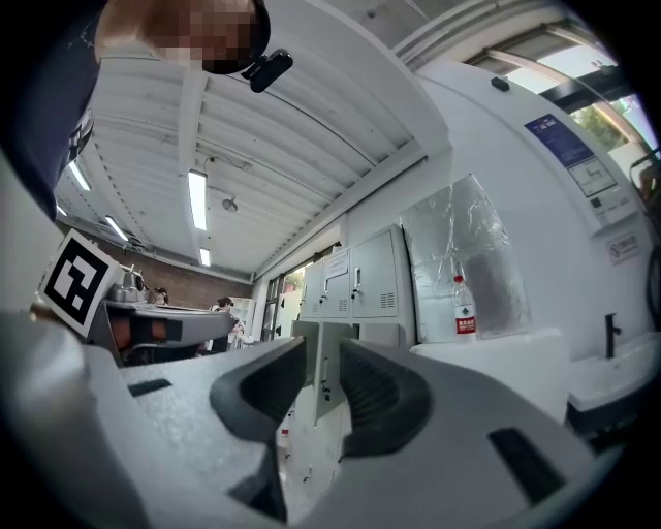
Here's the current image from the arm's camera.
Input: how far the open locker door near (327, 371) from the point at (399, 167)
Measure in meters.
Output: Around 1.664 m.
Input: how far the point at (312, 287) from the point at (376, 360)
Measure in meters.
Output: Around 1.154 m.
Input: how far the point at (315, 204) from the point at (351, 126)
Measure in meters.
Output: Around 1.111 m.
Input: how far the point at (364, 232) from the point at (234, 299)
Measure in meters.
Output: Around 4.564 m.
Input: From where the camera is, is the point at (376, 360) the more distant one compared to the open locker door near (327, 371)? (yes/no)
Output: No.
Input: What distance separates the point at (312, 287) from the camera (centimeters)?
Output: Around 121.0 cm.
